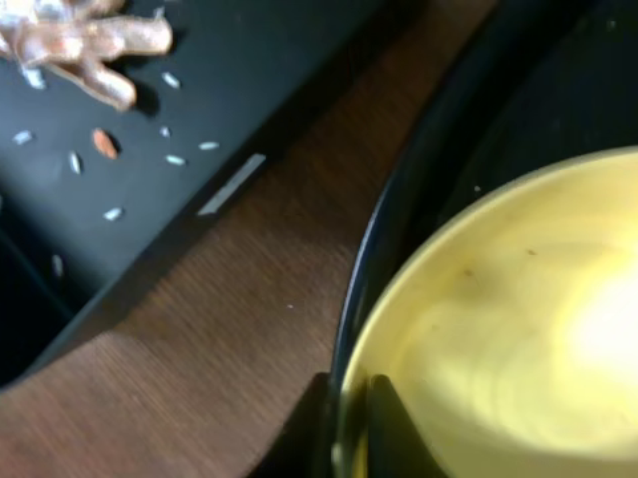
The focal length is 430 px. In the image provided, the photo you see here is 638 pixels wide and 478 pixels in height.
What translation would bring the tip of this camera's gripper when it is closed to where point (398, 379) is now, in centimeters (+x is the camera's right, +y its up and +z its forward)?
(1.4, 0.0, 1.0)

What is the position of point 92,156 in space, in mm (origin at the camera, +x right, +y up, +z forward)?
(-78, 29, 153)

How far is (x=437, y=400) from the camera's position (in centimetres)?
11.4

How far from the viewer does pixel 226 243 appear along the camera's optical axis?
145 mm

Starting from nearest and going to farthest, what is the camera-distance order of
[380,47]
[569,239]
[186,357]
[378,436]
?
[378,436] → [569,239] → [380,47] → [186,357]

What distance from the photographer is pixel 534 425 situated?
11.6 centimetres

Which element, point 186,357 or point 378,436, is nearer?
point 378,436

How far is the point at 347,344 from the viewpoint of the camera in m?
0.101

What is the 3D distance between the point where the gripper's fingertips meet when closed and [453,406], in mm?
40

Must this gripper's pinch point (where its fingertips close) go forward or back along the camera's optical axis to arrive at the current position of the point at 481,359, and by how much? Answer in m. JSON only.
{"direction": "forward", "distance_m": 0.018}

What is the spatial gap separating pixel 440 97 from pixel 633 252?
0.196ft

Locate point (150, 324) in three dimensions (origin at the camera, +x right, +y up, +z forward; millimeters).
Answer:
(-58, -30, 152)

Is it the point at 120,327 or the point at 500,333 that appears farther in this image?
the point at 120,327

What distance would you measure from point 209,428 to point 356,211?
8.8 centimetres

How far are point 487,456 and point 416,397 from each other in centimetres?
2.9

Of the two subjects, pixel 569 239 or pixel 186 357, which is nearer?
pixel 569 239

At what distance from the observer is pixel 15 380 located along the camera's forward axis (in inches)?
4.38

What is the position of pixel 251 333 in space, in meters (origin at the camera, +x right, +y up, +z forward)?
(-0.022, -0.031, 0.144)

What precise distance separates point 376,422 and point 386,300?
22mm

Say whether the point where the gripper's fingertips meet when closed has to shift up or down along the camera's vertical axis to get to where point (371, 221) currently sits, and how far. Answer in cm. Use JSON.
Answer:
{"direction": "up", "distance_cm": 3.9}

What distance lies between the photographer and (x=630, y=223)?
0.090 metres

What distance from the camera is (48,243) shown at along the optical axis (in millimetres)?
158

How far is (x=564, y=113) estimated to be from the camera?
0.117 m

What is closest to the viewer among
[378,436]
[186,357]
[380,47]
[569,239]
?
[378,436]

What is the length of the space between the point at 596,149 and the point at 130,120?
0.479 feet

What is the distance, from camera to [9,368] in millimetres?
128

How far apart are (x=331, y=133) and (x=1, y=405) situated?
157 mm
